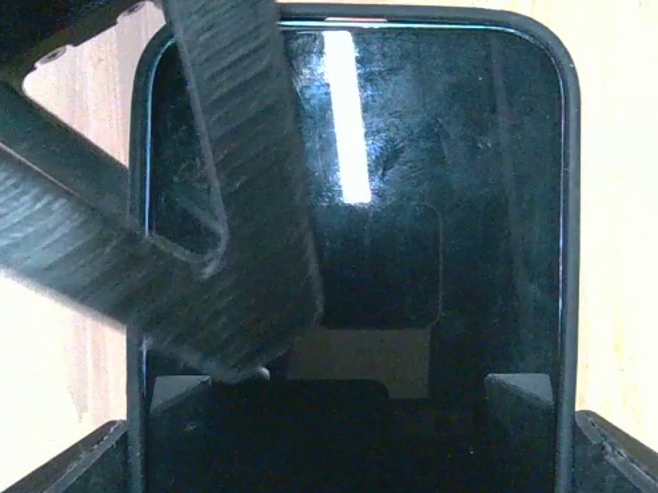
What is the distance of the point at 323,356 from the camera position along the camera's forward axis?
3.48 inches

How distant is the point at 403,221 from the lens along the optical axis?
3.45 inches

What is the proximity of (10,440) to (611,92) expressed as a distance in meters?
0.411

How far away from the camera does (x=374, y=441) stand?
3.46 inches

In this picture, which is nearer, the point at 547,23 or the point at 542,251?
the point at 542,251

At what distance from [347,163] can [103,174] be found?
49 mm

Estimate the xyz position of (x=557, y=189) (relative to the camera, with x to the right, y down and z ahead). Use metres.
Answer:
(0.037, -0.009, 0.085)

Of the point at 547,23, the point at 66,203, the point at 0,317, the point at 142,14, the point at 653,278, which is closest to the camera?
the point at 66,203

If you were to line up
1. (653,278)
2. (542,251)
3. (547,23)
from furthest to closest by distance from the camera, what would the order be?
1. (547,23)
2. (653,278)
3. (542,251)

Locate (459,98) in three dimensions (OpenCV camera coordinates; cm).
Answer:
(2.2, -2.4, 8.6)

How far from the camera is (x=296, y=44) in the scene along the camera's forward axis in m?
0.087

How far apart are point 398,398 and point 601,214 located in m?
0.118

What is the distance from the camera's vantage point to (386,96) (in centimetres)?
8.7

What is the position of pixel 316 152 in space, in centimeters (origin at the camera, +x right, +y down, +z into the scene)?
(-0.2, -1.6, 8.8)

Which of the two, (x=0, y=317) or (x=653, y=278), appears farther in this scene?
(x=0, y=317)

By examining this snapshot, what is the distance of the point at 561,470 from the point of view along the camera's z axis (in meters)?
0.083

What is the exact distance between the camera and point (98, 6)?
0.339 ft

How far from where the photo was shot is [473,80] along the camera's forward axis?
0.282ft

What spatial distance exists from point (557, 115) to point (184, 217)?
2.52 inches

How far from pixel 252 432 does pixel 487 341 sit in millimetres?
42

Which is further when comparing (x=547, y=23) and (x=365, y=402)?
(x=547, y=23)

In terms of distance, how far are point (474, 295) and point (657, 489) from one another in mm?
37

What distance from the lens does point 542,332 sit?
0.277 feet
